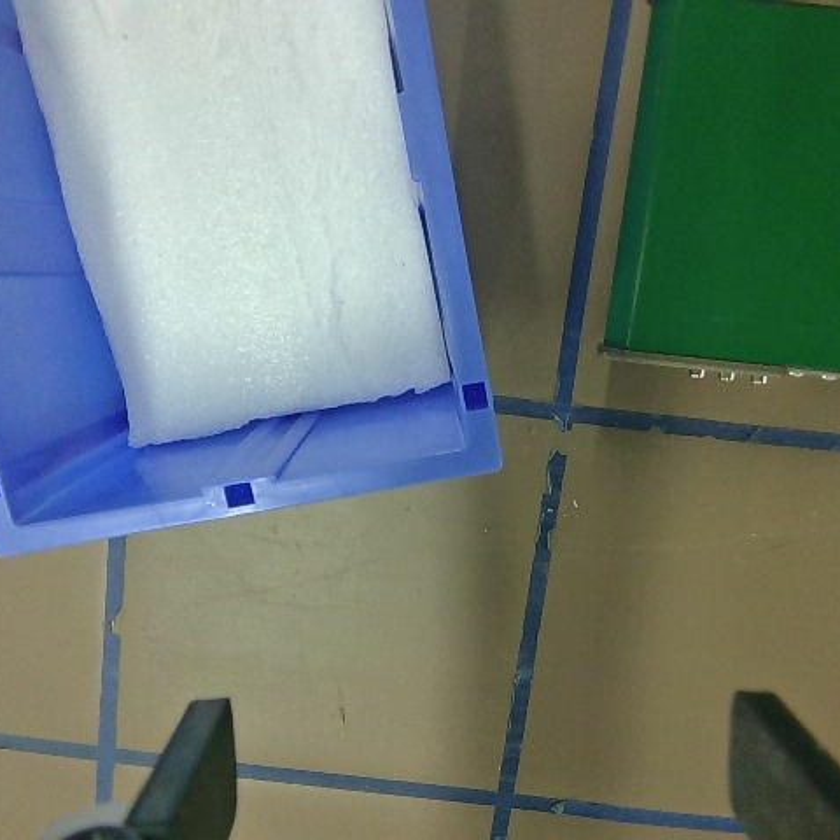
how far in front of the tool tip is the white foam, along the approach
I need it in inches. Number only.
9.8

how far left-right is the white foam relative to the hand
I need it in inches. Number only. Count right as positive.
-4.1

